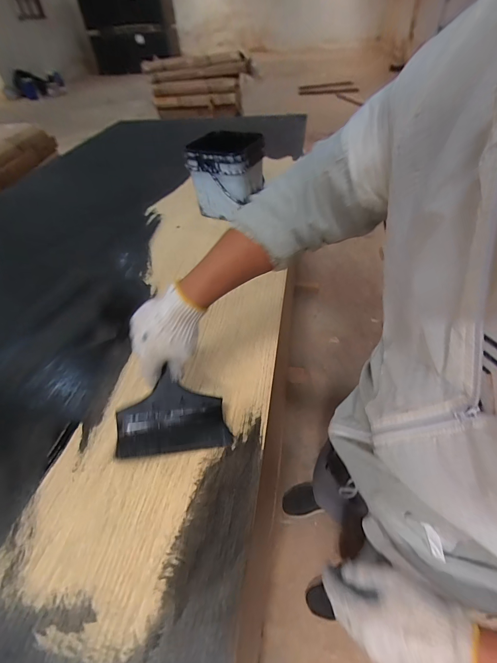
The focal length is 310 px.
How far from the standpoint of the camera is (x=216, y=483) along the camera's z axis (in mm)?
459

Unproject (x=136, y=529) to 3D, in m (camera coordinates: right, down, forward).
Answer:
(-0.151, 0.267, 0.424)

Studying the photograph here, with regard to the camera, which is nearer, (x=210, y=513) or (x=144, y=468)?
(x=210, y=513)

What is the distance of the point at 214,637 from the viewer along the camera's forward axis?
1.137 ft

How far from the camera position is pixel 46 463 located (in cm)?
49.7

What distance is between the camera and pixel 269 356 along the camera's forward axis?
61.5cm

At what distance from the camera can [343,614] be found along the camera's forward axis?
0.361 metres

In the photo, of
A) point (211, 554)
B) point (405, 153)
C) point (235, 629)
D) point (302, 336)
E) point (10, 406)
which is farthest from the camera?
point (302, 336)

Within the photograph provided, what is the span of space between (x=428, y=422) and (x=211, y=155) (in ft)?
2.716

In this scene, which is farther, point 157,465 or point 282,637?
point 282,637

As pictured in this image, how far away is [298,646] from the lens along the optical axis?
3.045 feet

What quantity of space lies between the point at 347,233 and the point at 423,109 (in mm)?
169

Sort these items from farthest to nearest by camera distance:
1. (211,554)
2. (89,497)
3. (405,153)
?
1. (89,497)
2. (211,554)
3. (405,153)

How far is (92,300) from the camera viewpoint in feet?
2.590

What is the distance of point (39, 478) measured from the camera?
0.482 m

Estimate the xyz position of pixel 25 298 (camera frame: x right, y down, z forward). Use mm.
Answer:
(-535, -79, 756)

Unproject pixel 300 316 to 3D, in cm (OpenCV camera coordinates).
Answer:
(29.3, -8.2, 177.4)

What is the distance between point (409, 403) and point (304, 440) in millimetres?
1082

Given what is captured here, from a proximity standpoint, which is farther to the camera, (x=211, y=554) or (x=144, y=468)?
(x=144, y=468)

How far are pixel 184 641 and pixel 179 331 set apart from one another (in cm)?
34.9

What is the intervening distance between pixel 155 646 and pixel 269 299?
1.909ft

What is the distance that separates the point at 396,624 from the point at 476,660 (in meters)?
0.066

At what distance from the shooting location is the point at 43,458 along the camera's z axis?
1.657ft
